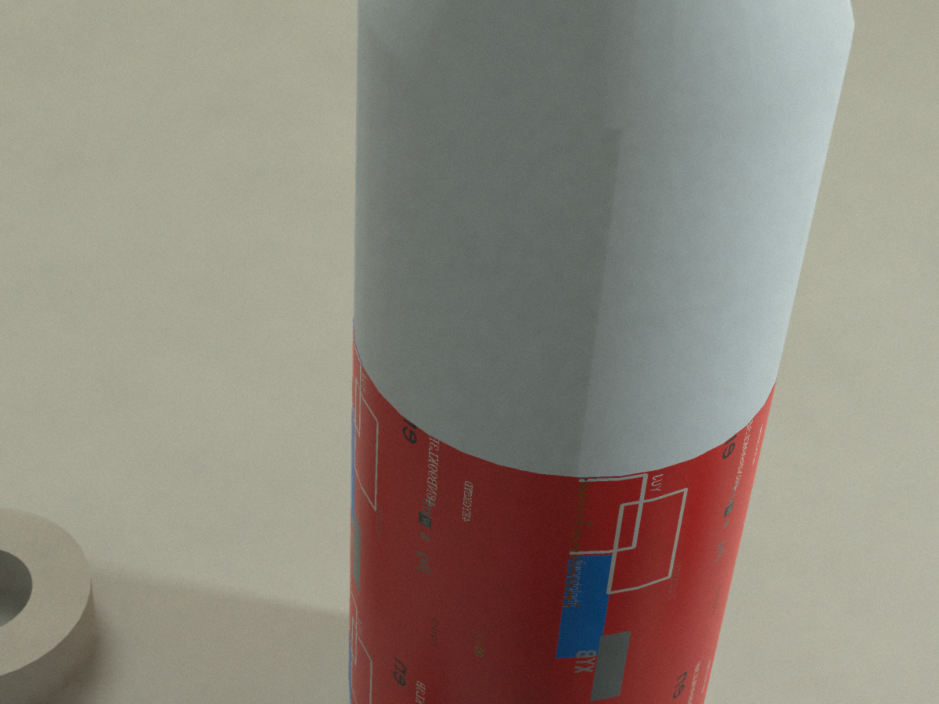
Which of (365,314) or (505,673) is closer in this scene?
(365,314)

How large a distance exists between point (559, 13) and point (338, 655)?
10.26 inches

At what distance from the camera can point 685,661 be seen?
38.0cm

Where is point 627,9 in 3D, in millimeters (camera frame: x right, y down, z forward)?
(25, -53, 271)

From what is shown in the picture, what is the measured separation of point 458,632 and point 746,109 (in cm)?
13.6

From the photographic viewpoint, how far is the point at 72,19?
0.742 meters

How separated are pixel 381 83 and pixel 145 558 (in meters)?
0.252

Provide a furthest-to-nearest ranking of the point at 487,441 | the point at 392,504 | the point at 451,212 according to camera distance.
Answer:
1. the point at 392,504
2. the point at 487,441
3. the point at 451,212

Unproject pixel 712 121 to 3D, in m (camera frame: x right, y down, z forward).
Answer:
(0.039, -0.037, 0.278)

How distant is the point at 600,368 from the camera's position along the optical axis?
0.308m

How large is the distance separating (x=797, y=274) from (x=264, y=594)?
0.229m

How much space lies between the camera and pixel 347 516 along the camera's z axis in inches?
20.81

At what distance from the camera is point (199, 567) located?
510 mm

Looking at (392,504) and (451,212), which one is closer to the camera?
(451,212)

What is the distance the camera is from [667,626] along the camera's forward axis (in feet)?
1.196

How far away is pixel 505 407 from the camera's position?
1.042 feet

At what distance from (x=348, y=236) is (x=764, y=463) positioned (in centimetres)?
17.8

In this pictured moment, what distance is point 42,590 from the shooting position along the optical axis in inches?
18.70

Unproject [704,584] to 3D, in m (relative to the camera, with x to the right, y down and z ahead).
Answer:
(0.049, 0.049, 0.366)

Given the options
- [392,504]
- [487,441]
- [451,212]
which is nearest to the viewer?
[451,212]

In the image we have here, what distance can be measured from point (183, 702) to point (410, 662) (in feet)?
0.385

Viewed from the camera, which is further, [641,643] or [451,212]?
[641,643]

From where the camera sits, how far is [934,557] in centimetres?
52.9
